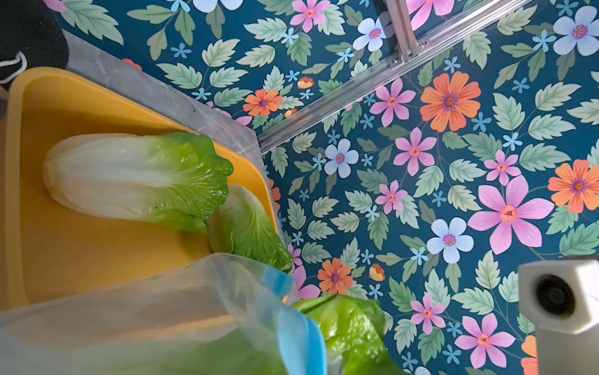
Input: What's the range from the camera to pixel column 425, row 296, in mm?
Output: 599 mm.
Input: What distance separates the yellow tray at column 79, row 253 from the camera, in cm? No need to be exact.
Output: 34 cm.
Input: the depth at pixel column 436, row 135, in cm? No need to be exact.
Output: 64 cm.
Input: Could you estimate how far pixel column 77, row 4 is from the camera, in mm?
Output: 441 mm.
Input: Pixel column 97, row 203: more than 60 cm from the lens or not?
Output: Nope.
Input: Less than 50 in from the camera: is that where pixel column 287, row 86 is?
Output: Yep.
